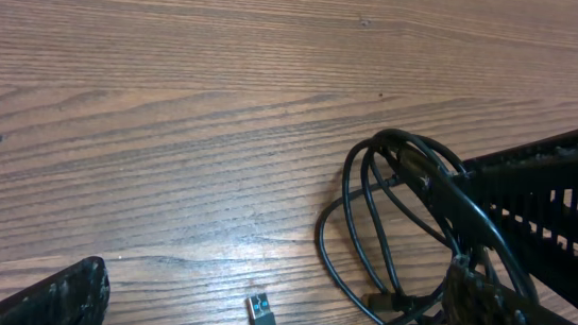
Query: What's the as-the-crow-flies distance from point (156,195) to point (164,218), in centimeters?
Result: 1.6 centimeters
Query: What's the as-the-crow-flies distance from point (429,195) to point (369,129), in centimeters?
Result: 13.8 centimeters
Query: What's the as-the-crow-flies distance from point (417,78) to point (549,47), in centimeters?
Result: 24.3 centimeters
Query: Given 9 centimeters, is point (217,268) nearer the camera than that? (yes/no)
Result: No
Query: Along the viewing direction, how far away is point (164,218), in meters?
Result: 0.227 meters
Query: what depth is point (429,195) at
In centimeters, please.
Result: 17.8 centimeters
